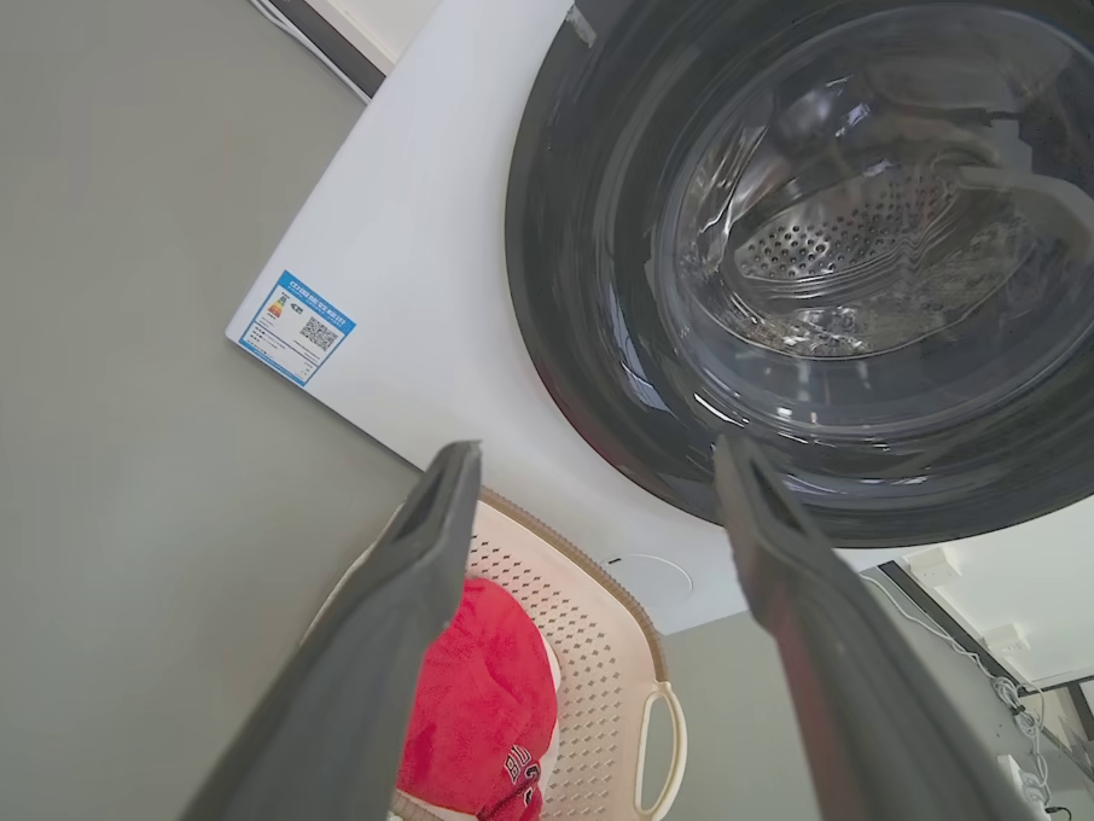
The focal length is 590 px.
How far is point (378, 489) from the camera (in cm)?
67.0
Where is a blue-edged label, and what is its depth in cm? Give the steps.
Pixel: (295, 333)
Edge pixels: (261, 305), (327, 357)
Apparent size = sqrt((327 - 261)**2 + (357 - 305)**2) = 84 px
True size ~ 8.3 cm
Depth = focal length * true size / apparent size = 590 * 8.3 / 84 = 58.3 cm
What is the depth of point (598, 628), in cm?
62.6
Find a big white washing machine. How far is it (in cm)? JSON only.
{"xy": [912, 213], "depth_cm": 44.0}
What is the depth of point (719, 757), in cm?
84.2
